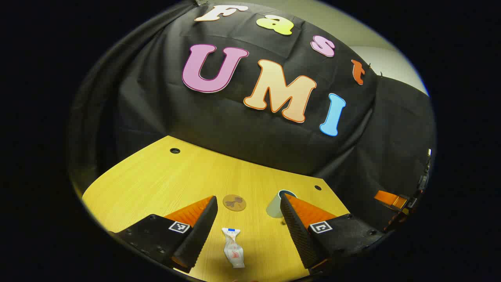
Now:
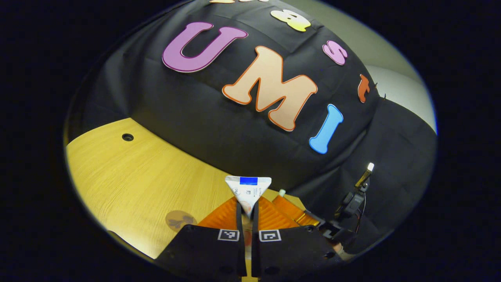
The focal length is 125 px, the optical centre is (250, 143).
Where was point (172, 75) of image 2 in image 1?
[197, 95]
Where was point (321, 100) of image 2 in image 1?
[322, 92]
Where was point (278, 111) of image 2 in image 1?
[289, 108]
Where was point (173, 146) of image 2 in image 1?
[212, 151]
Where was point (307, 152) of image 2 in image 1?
[321, 137]
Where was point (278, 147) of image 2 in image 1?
[296, 137]
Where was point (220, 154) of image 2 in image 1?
[251, 150]
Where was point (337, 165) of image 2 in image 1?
[351, 145]
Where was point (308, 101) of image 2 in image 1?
[311, 95]
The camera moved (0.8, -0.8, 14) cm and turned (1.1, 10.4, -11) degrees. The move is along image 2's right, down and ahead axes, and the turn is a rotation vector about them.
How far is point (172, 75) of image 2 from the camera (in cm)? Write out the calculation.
Match in image 1: (197, 95)
Lens distortion: too large to triangulate
Estimated depth ≈ 33.2 cm
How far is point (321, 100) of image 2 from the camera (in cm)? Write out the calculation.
Match in image 1: (322, 92)
Lens distortion: too large to triangulate
Estimated depth ≈ 48.0 cm
